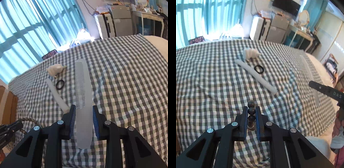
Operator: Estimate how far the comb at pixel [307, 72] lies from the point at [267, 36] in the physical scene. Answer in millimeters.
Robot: 1406 mm
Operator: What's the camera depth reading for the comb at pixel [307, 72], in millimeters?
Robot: 406 mm
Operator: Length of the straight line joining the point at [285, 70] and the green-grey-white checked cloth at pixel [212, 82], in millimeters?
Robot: 294 mm
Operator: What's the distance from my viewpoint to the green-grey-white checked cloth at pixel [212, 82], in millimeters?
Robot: 217 mm
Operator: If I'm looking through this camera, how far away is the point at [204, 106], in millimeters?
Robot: 172 mm
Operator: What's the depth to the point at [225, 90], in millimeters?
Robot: 219 mm
